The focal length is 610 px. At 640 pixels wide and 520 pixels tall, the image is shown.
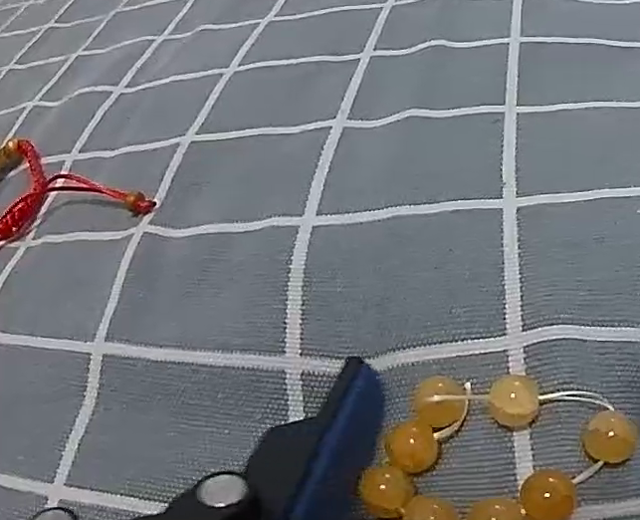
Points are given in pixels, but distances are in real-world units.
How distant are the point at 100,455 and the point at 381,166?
0.099m

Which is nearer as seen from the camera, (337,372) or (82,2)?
(337,372)

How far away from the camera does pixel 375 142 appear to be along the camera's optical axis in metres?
0.165

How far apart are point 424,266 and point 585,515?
63 millimetres

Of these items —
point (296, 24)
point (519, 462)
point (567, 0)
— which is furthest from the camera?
point (296, 24)

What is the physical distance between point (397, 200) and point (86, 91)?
0.505ft

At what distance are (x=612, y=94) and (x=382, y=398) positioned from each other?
0.112 meters

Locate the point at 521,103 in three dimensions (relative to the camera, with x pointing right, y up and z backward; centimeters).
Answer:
(5.6, 4.5, -16.2)

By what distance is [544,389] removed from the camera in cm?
10.6

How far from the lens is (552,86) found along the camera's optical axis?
0.165 meters

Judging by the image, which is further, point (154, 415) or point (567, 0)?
point (567, 0)

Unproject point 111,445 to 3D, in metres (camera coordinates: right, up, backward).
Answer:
(-0.047, -0.039, -0.124)

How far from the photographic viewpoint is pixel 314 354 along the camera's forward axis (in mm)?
126

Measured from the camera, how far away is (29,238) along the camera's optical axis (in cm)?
17.7

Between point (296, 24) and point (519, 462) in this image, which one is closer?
point (519, 462)

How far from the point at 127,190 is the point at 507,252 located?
0.369ft

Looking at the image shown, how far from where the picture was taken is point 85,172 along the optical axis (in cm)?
19.2

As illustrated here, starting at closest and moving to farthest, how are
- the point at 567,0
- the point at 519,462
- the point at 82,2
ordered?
the point at 519,462
the point at 567,0
the point at 82,2

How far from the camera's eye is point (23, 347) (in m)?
0.148

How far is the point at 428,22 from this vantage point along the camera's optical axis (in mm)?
204

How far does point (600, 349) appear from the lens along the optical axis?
0.109 meters

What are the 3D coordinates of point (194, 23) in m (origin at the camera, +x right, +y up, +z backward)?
(-0.059, 0.098, -0.248)

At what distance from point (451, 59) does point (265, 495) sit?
14.9cm
